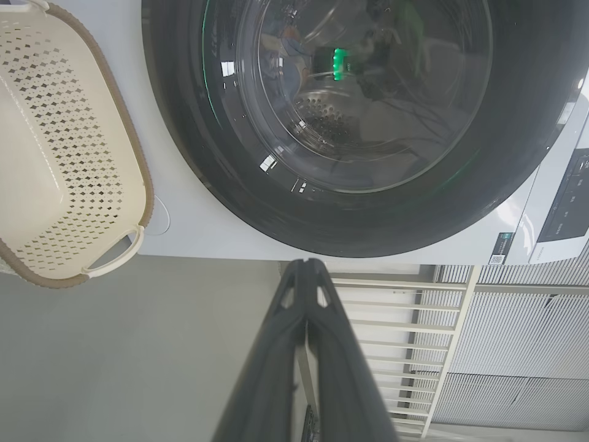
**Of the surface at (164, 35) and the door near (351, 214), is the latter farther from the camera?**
Yes.

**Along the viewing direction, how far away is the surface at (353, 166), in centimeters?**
41.9 cm, roughly.

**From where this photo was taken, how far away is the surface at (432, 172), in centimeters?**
Roughly 37.2 cm.

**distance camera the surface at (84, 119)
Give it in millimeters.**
Roughly 432 mm.

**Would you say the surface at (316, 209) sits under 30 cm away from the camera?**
No.

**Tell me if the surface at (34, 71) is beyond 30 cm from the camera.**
Yes.

